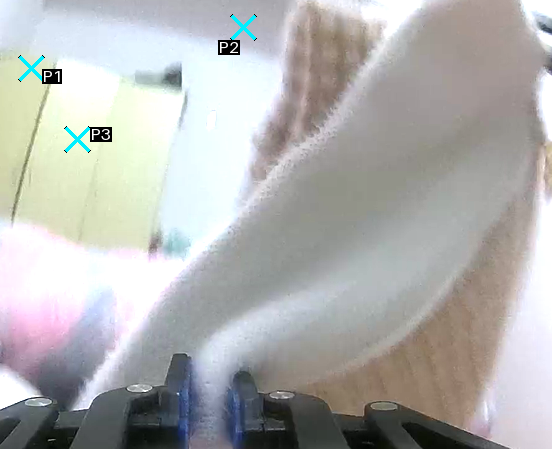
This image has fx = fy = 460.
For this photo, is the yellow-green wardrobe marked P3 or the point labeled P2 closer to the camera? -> yellow-green wardrobe marked P3
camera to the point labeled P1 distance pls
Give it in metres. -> 2.12
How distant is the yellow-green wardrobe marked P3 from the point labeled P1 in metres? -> 0.49
